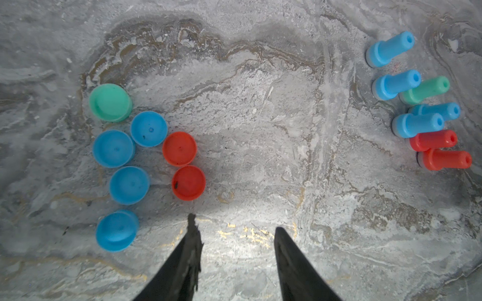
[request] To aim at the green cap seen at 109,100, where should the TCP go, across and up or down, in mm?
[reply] 95 left; 57 up
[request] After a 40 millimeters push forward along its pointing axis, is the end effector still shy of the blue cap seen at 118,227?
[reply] no
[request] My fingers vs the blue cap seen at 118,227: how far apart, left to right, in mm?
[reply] 87 left
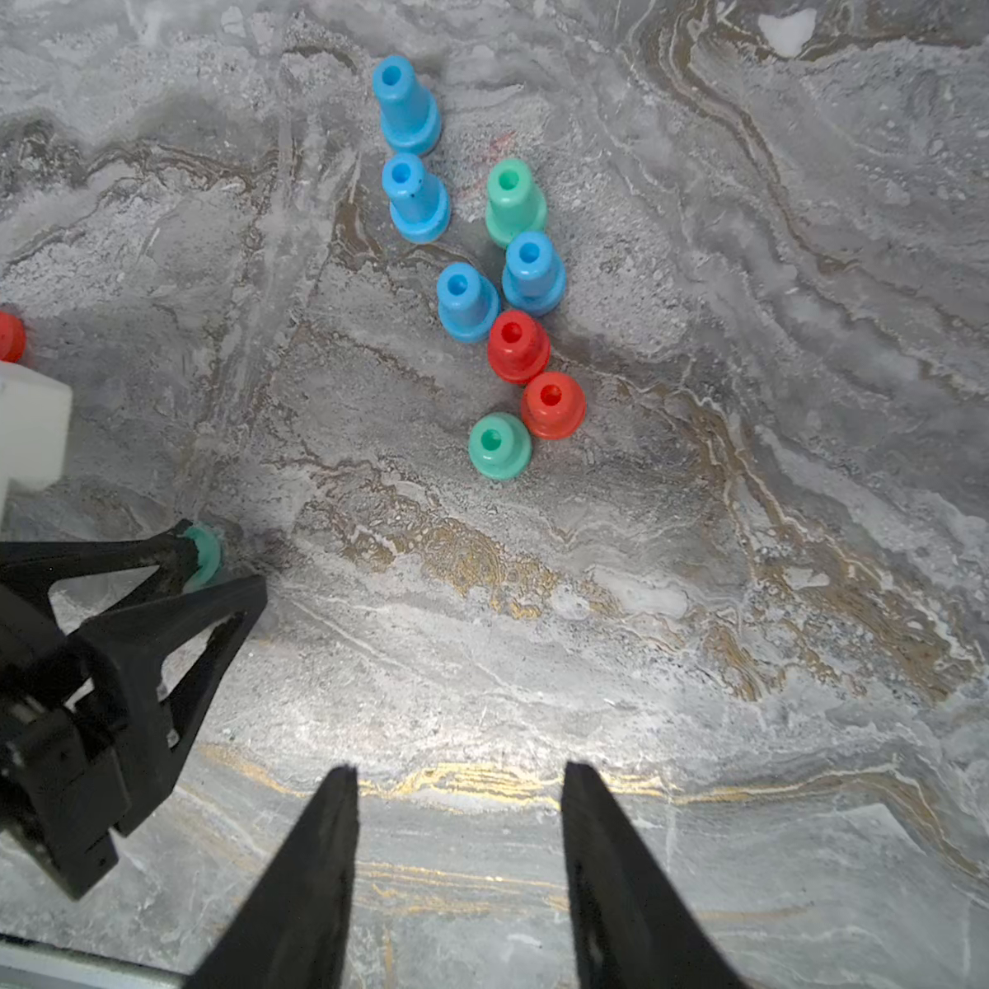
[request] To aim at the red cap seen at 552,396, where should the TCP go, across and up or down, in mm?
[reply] 31 right; 21 up
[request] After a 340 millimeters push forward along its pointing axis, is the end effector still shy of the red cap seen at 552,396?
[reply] no
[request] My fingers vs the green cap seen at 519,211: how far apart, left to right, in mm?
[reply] 19 right
